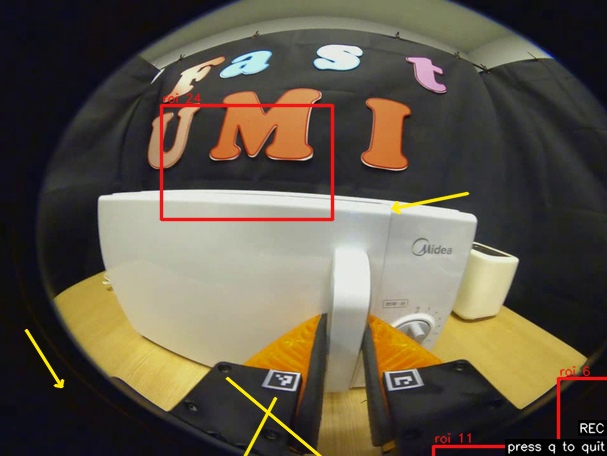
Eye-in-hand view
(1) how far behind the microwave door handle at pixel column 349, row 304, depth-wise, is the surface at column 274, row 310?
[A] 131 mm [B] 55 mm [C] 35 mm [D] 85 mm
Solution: C
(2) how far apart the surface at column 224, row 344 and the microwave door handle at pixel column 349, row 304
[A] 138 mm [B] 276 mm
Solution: A
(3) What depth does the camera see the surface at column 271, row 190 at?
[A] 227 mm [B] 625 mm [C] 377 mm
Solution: B
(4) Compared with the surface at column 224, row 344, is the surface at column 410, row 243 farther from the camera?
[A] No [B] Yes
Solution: A
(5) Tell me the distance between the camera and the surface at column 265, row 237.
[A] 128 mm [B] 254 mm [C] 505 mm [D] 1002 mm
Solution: A
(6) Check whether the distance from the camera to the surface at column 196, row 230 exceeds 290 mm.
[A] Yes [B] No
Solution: B
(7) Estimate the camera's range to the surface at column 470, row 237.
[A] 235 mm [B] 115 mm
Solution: B
